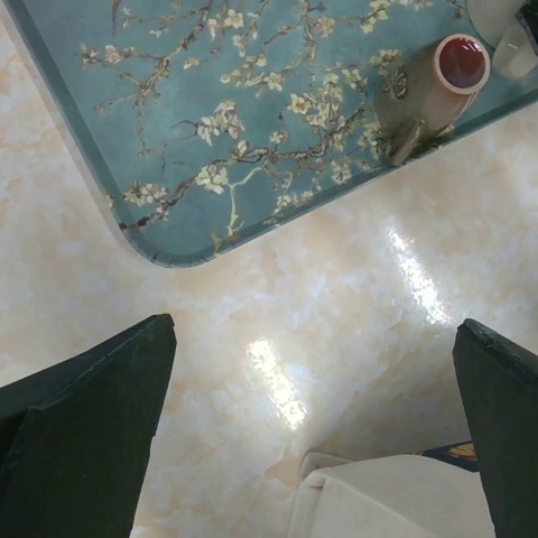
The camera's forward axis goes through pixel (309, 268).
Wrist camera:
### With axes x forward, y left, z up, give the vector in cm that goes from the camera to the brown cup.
(32.8, -8.7, 12.5)

